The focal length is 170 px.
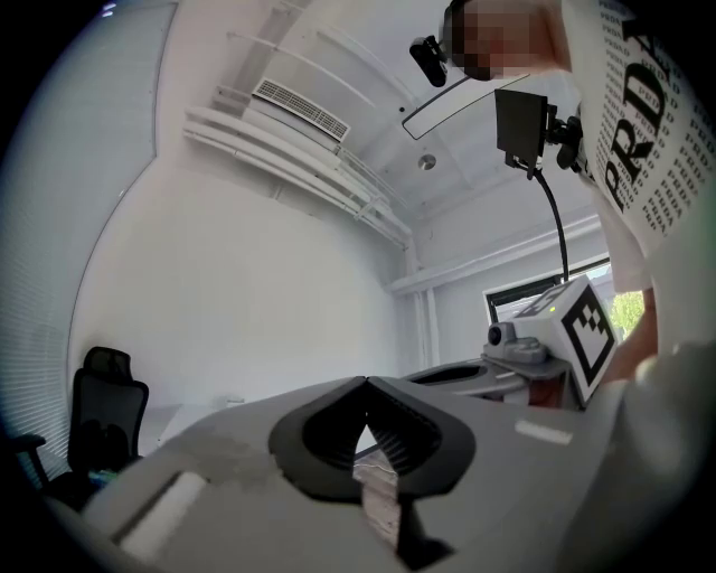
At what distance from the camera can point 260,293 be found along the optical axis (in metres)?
1.309

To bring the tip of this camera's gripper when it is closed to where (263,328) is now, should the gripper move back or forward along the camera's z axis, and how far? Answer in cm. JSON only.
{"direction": "forward", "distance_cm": 114.2}

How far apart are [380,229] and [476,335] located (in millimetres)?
1821

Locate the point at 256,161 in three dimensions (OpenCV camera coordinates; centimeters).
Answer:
(-99.6, -121.8, 124.6)

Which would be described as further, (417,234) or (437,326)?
(417,234)

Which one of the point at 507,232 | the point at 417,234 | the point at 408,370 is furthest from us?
the point at 417,234

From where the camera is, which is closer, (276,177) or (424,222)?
(276,177)

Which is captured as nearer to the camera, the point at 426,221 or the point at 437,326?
the point at 437,326

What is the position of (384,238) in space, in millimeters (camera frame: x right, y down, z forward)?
(401, -823, 2741)

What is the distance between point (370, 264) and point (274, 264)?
128.5 centimetres

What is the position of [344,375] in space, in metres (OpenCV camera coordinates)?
(-0.166, 0.890, 1.597)

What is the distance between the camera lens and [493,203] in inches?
69.14

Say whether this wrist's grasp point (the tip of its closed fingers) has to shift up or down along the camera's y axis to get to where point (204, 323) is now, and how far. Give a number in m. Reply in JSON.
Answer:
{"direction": "down", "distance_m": 0.211}

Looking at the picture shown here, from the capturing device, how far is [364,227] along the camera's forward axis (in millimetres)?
2473

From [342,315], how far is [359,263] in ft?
2.468

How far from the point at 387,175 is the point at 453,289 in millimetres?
1742

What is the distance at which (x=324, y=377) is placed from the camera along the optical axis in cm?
146.4

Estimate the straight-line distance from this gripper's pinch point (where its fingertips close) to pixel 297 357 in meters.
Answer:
1.478

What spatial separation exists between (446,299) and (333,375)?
167.0 centimetres

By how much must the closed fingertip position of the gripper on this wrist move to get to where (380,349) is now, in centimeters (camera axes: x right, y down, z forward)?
(24.8, 71.5, 190.6)

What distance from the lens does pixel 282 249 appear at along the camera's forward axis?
1.550 m

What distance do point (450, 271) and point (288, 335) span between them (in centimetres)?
181.1

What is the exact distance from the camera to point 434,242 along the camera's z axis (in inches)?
89.90

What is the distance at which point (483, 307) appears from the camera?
69.36 inches

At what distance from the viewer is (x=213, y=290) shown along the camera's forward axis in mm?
1063

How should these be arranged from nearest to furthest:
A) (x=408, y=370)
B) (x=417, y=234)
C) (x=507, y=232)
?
(x=507, y=232) < (x=408, y=370) < (x=417, y=234)

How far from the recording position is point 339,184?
5.376 feet
